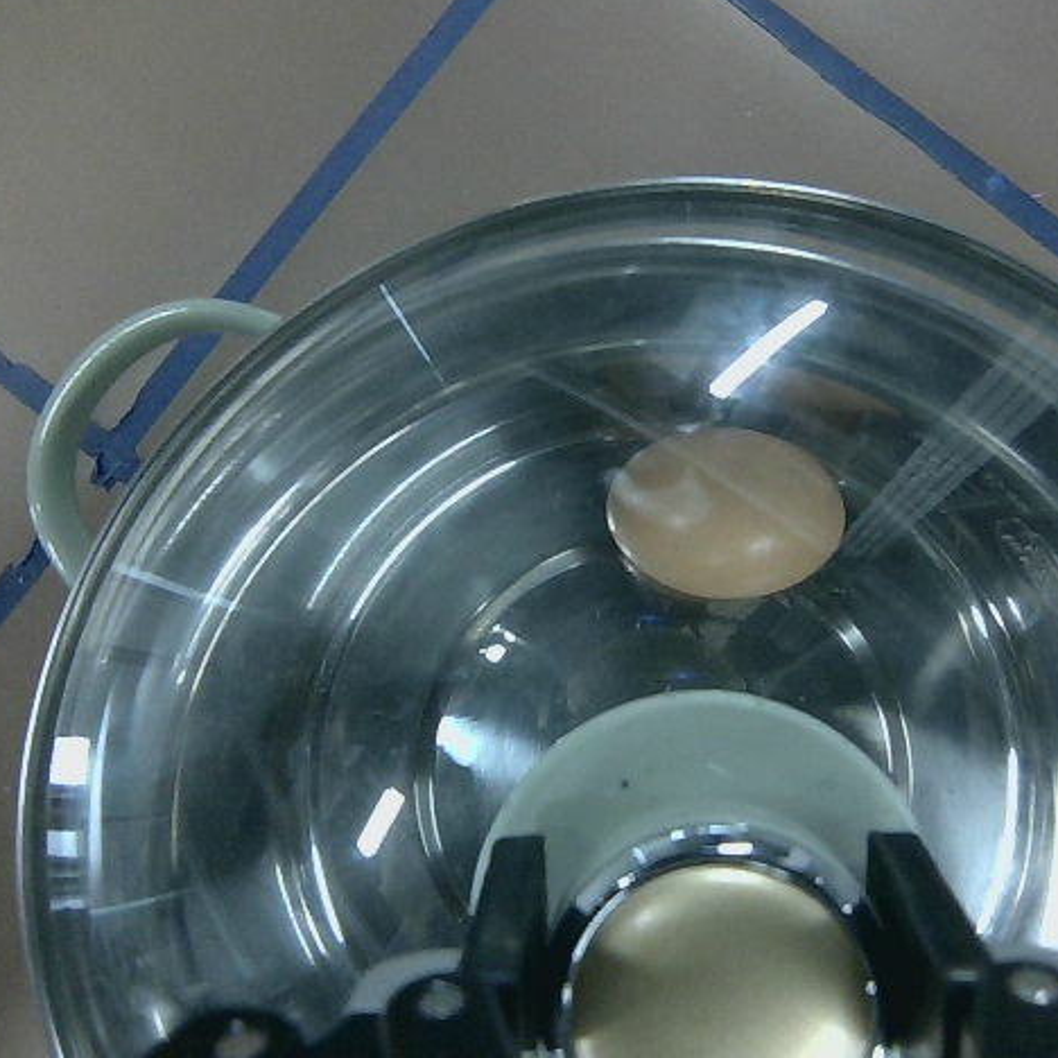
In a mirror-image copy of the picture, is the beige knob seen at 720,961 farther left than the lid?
Yes.
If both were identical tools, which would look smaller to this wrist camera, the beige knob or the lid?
The lid.
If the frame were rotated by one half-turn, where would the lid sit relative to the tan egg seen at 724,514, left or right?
Right.
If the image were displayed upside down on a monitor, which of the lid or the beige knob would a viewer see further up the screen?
The beige knob.
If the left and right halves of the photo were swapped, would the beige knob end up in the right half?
No.
